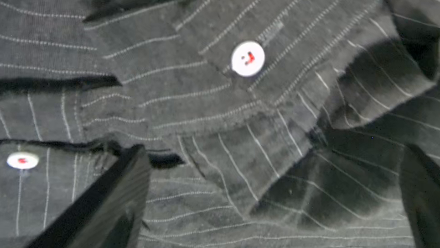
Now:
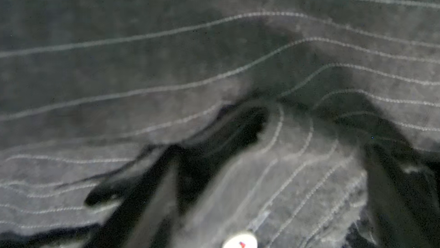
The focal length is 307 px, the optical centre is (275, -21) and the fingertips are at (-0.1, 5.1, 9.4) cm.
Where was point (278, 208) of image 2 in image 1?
[290, 22]
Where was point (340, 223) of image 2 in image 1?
[336, 60]
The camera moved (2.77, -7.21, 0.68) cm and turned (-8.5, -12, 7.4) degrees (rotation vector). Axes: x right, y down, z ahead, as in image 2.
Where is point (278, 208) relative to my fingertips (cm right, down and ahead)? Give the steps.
In image 1: (290, 22)
Lens distortion: small
Without the rotation = (290, 22) rotated by (8.5, 12, -7.4) degrees = (358, -30)
Disparity in y = -30 - 208 = -238 px
Pixels from centre = -30 - (-21) = -9 px
Depth = (focal length * move down - pixels from centre * move ahead) / disparity = (307 * (-7.21) - (-9) * 0.68) / (-238) = (-2213.47 - (-6.12)) / (-238) = -2207.35 / (-238) = 9.3 cm
Right of the camera: about 0.1 cm
Down from the camera: about 6.4 cm
Offset = (right, down, depth) - fingertips = (0.1, 6.4, 9.3) - (-0.1, 5.1, 9.4) = (0.2, 1.3, -0.1) cm
Between the fingers? maybe
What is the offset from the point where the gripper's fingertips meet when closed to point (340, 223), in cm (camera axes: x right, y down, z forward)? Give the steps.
In image 1: (336, 60)
Lens distortion: small
Without the rotation = (336, 60) rotated by (8.5, 12, -7.4) degrees = (412, 4)
Disparity in y = 4 - 223 = -219 px
Pixels from centre = 4 - (-21) = 25 px
Depth = (focal length * move down - pixels from centre * move ahead) / disparity = (307 * (-7.21) - 25 * 0.68) / (-219) = (-2213.47 - 17) / (-219) = -2230.47 / (-219) = 10.2 cm
Right of the camera: about 2.2 cm
Down from the camera: about 7.6 cm
Offset = (right, down, depth) - fingertips = (2.2, 7.6, 10.2) - (-0.1, 5.1, 9.4) = (2.3, 2.5, 0.8) cm
Between the fingers? no
